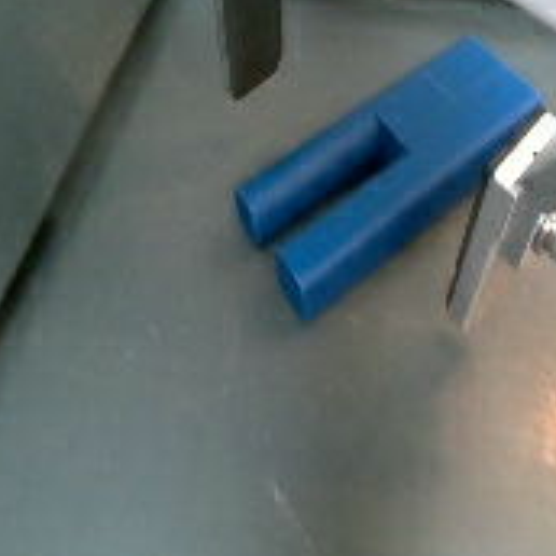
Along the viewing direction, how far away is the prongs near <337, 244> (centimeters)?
14.2
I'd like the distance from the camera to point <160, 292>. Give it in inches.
6.2
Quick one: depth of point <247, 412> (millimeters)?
138
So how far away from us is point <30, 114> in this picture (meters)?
0.169
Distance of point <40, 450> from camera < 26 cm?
yes
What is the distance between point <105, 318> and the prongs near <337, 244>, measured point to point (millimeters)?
71
